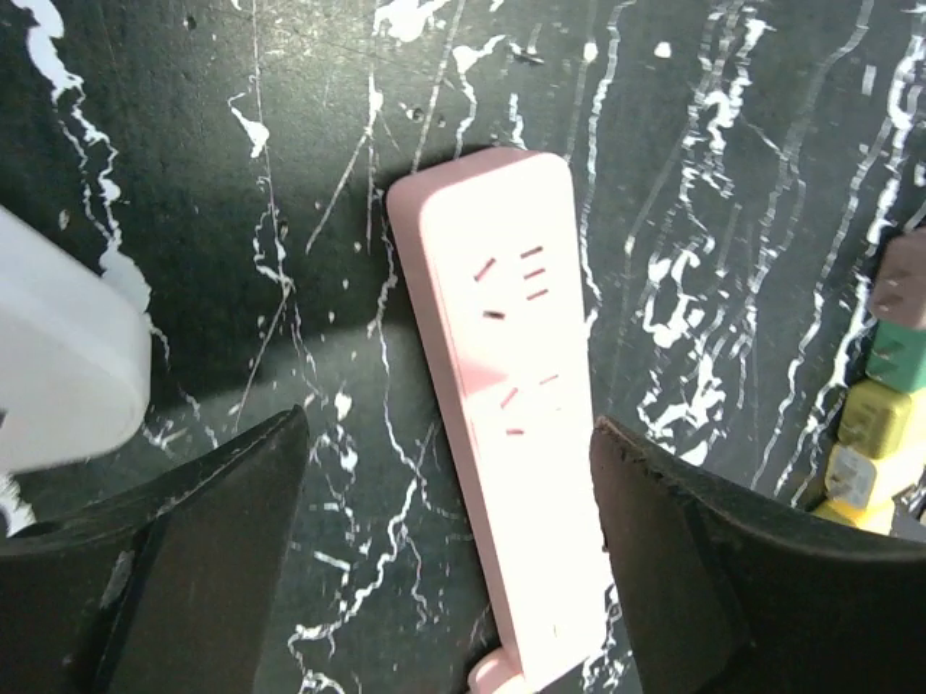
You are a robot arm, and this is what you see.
[request] If the yellow plug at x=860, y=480 and the pinkish power strip were towed in a line straight toward the camera, would the pinkish power strip be in front?
[reply] yes
[request] Splitting the picture with one vertical line so the yellow plug and the pinkish power strip land on different sides, which side gets the yellow plug: left or right?
[reply] right
[request] After a horizontal mirror of the image, is the yellow plug found to the left or right of the pinkish power strip?
[reply] left
[request] If the yellow plug is ranked as less distant from the camera than the pinkish power strip, is that ranking correct or wrong?
[reply] wrong
[request] Relative to the socket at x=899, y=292, is a leftward gripper move in the camera view a move away from or toward it?
[reply] away from
